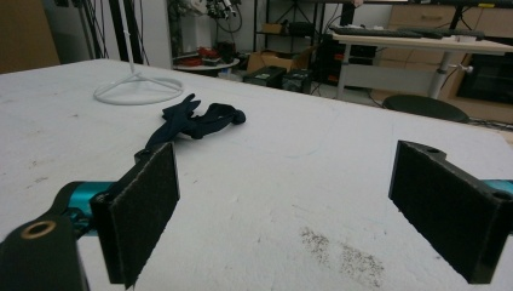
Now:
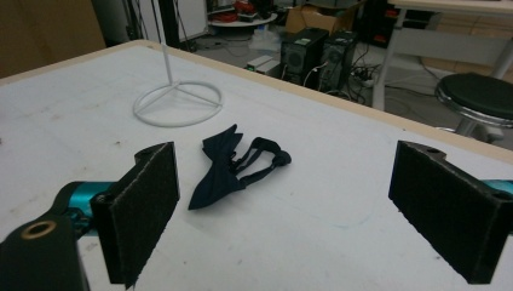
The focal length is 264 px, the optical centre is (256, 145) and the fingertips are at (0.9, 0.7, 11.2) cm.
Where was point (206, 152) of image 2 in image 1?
[165, 117]
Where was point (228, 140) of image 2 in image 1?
[186, 104]
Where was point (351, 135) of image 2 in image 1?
[300, 106]
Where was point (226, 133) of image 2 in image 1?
[185, 102]
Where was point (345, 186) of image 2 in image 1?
[295, 134]
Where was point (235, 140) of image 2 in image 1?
[193, 104]
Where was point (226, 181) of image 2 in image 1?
[181, 125]
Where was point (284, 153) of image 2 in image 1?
[240, 112]
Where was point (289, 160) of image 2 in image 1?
[244, 119]
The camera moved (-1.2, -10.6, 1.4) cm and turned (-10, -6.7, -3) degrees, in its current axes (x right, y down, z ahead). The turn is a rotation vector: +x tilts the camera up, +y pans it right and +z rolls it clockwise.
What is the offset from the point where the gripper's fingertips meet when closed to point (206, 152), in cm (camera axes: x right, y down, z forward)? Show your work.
In image 1: (165, 117)
Lens distortion: small
With the camera's turn undone = (165, 117) rotated by (10, 6.7, 3) degrees = (199, 67)
Shift in y = 67 - 152 = -85 px
Pixels from centre = 67 - 145 = -78 px
Depth = (focal length × move down - pixels from centre × move ahead) / shift = (264 × (-10.6) - (-78) × 1.4) / (-85) = (-2798.4 - (-109.2)) / (-85) = -2689.2 / (-85) = 31.6 cm
Right of the camera = (x - centre x) × depth / focal length = (206 - 256) × 31.6 / 264 = -6.0 cm
Down from the camera = (y - centre y) × depth / focal length = (152 - 145) × 31.6 / 264 = 0.8 cm
Offset = (right, down, depth) - fingertips = (-6.0, 0.8, 31.6) - (0.9, 0.7, 11.2) = (-6.9, 0.1, 20.4) cm
If I closed now, would that point be between the fingertips? no
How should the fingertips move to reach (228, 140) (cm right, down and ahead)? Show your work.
In image 1: (186, 104)
Lens distortion: small
With the camera's turn undone = (186, 104) rotated by (10, 6.7, 3) degrees = (219, 54)
Shift in y = 54 - 140 = -86 px
Pixels from centre = 54 - 145 = -91 px
Depth = (focal length × move down - pixels from centre × move ahead) / shift = (264 × (-10.6) - (-91) × 1.4) / (-86) = (-2798.4 - (-127.4)) / (-86) = -2671 / (-86) = 31.1 cm
Right of the camera = (x - centre x) × depth / focal length = (228 - 256) × 31.1 / 264 = -3.3 cm
Down from the camera = (y - centre y) × depth / focal length = (140 - 145) × 31.1 / 264 = -0.6 cm
Offset = (right, down, depth) - fingertips = (-3.3, -0.6, 31.1) - (0.9, 0.7, 11.2) = (-4.2, -1.3, 19.9) cm
If I closed now, would that point be between the fingertips? no
